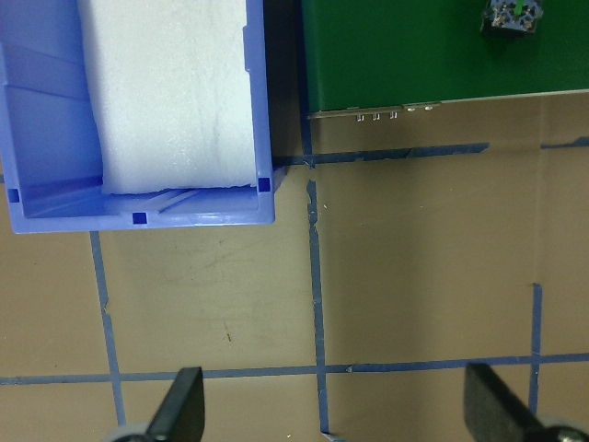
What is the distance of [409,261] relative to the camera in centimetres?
46.3

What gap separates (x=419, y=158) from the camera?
441 mm

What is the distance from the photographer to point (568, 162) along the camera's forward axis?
43.7cm

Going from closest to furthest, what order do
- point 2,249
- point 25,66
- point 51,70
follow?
point 25,66, point 51,70, point 2,249

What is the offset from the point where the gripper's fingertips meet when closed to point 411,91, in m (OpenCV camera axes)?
(0.084, -0.168, 0.199)

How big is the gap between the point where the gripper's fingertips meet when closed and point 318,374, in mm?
351

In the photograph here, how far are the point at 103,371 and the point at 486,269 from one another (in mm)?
451

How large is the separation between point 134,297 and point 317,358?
21.8 cm

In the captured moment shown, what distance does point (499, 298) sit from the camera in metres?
0.47

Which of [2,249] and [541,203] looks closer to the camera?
[541,203]

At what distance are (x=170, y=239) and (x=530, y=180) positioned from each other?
0.39 meters

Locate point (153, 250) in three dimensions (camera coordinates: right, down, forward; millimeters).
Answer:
(-158, 31, 470)

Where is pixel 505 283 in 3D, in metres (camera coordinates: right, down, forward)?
(0.227, 0.066, 0.463)

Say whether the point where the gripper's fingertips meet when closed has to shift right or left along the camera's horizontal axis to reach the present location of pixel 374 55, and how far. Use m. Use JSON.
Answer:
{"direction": "right", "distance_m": 0.052}

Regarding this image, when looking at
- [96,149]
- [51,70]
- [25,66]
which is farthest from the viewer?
[96,149]

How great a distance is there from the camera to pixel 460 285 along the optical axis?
18.34 inches

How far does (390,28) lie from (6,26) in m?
0.29

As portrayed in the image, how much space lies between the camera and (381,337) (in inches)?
18.90

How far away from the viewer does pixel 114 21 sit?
395mm

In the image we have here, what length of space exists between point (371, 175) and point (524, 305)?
0.22m

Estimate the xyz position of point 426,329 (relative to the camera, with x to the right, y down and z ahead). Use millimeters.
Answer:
(145, 119, 477)

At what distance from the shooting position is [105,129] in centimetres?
41.2

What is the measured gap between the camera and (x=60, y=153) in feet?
1.20

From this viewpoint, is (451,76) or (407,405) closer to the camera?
(451,76)

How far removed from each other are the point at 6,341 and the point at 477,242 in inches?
21.49

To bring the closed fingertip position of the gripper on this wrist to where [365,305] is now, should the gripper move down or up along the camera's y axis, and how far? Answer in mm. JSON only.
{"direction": "down", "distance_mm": 34}
